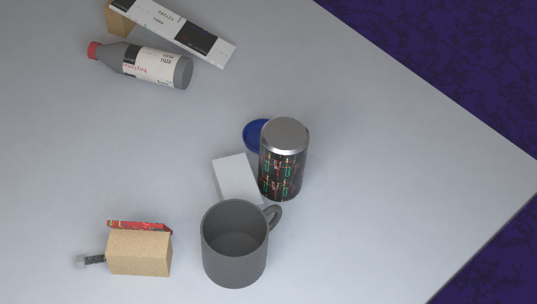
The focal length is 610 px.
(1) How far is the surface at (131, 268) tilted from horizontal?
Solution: 90 deg
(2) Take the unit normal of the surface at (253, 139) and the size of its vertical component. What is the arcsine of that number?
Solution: 90 deg
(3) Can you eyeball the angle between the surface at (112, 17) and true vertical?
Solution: 0 deg
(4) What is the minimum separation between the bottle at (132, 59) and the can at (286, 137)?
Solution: 199 mm
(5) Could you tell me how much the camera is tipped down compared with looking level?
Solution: 53 deg
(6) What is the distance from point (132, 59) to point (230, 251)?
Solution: 364 mm
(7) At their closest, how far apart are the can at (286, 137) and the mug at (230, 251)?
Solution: 39 mm
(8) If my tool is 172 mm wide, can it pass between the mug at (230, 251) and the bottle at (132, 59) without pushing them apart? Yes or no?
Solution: yes
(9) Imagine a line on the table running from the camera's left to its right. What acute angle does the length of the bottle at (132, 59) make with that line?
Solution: 16 deg
